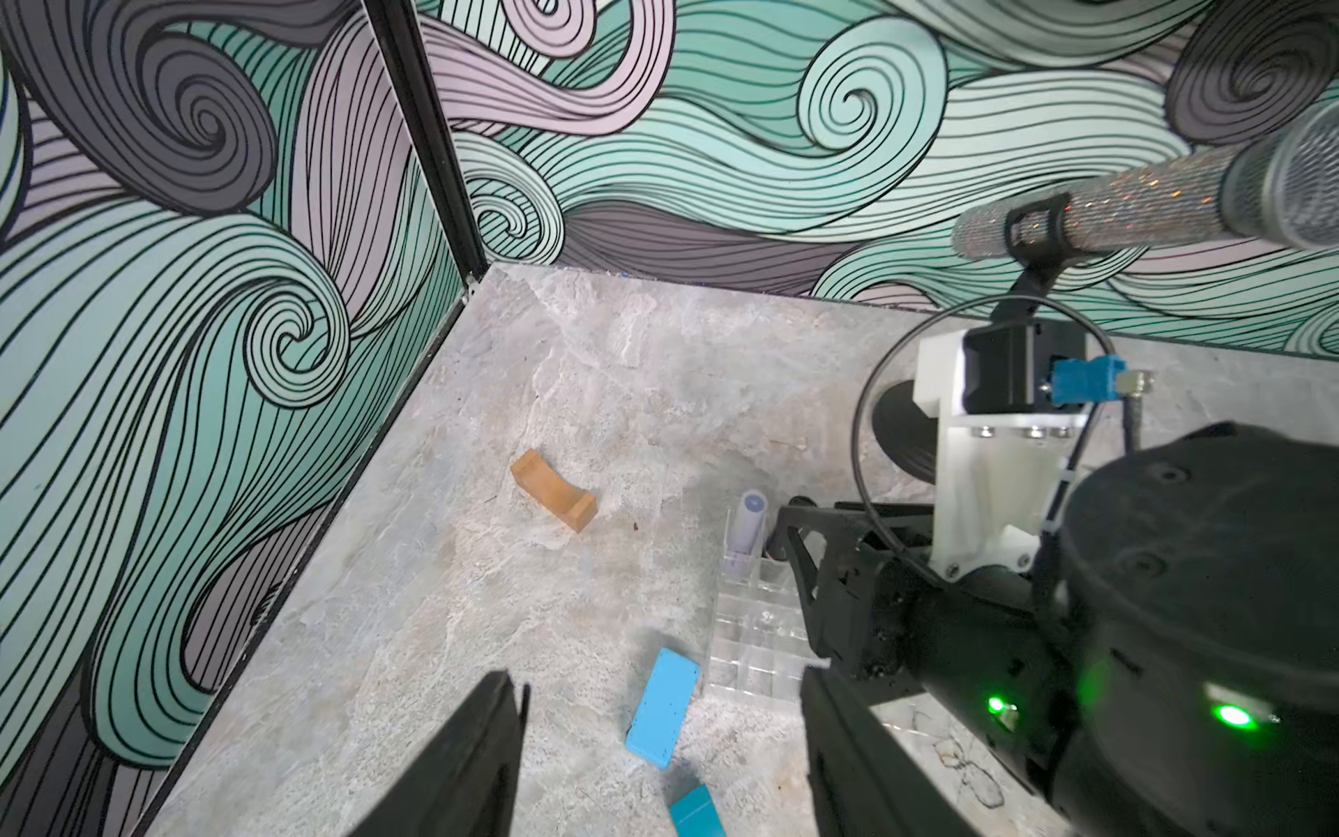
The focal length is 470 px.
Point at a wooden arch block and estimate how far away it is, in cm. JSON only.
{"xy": [553, 490], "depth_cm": 39.5}
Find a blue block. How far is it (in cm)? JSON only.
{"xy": [662, 706], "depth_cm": 28.9}
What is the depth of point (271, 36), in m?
0.334
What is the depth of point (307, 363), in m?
0.402
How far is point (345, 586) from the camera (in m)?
0.359
